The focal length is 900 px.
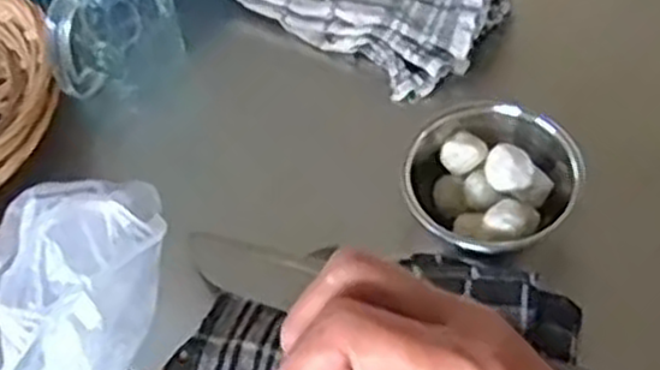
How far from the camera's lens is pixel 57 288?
50.9 centimetres

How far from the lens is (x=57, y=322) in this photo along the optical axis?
48.4cm

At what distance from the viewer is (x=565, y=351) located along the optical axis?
0.52 metres

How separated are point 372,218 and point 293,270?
7.3cm

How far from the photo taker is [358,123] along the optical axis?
660 mm

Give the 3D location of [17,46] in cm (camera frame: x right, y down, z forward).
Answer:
(-22.6, -10.2, 66.6)

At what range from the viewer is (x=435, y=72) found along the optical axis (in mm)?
645

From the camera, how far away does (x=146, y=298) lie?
0.52 meters

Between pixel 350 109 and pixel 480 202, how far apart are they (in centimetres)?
14.6

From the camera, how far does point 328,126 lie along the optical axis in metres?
0.65

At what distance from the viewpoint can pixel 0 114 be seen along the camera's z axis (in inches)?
25.31

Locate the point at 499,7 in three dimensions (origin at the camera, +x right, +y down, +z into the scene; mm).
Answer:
(131, -137, 677)

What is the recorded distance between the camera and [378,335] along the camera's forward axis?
0.24 metres

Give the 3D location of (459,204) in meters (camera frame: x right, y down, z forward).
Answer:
(0.084, 0.012, 0.572)

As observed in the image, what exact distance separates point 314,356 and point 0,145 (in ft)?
1.38
